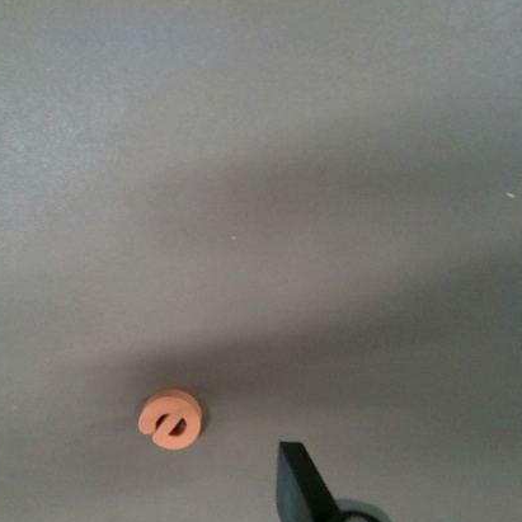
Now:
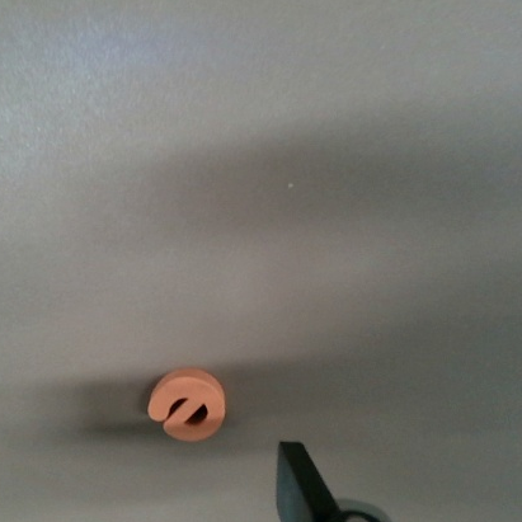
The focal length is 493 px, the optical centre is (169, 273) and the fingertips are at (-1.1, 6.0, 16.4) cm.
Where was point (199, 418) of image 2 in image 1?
[180, 430]
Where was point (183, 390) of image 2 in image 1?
[166, 408]
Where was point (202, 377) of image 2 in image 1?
[181, 397]
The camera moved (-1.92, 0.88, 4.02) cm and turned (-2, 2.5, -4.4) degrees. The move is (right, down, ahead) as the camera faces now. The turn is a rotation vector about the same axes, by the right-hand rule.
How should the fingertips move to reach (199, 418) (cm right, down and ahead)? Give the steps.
Same point in image 1: (180, 430)
Lens distortion: small
Corrected for the turn = (180, 430) rotated by (2, -2.5, 4.4) degrees = (147, 411)
Parallax in x = 147 - 199 = -52 px
Pixels from centre = 147 - 169 = -22 px
Depth = (focal length × move right - pixels from centre × move ahead) / parallax = (493 × (-1.92) - (-22) × 4.02) / (-52) = (-946.56 - (-88.44)) / (-52) = -858.12 / (-52) = 16.5 cm
Right of the camera = (x - centre x) × depth / focal length = (199 - 169) × 16.5 / 493 = 1.0 cm
Down from the camera = (y - centre y) × depth / focal length = (418 - 273) × 16.5 / 493 = 4.9 cm
Offset = (right, down, depth) - fingertips = (1.0, 4.9, 16.5) - (-1.1, 6.0, 16.4) = (2.1, -1.1, 0.1) cm
Between the fingers? maybe
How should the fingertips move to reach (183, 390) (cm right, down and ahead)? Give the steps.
Same point in image 1: (166, 408)
Lens distortion: small
Corrected for the turn = (166, 408) rotated by (2, -2.5, 4.4) degrees = (135, 388)
Parallax in x = 135 - 183 = -48 px
Pixels from centre = 135 - 169 = -34 px
Depth = (focal length × move right - pixels from centre × move ahead) / parallax = (493 × (-1.92) - (-34) × 4.02) / (-48) = (-946.56 - (-136.68)) / (-48) = -809.88 / (-48) = 16.9 cm
Right of the camera = (x - centre x) × depth / focal length = (183 - 169) × 16.9 / 493 = 0.5 cm
Down from the camera = (y - centre y) × depth / focal length = (390 - 273) × 16.9 / 493 = 4.0 cm
Offset = (right, down, depth) - fingertips = (0.5, 4.0, 16.9) - (-1.1, 6.0, 16.4) = (1.6, -2.0, 0.5) cm
Between the fingers? no
